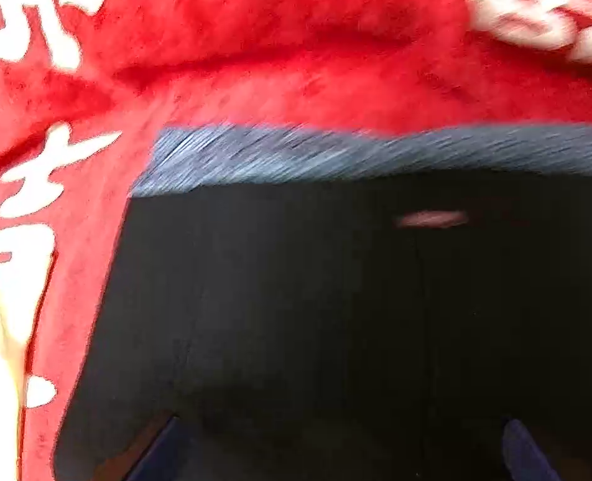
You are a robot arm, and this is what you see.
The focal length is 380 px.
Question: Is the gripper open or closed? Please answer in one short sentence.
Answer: The gripper is open.

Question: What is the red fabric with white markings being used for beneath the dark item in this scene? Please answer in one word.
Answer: Covering

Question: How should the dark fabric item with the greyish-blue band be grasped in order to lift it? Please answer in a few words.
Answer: Pinch a fold or edge firmly.

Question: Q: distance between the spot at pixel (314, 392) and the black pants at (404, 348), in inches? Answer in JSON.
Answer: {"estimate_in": 1.4}

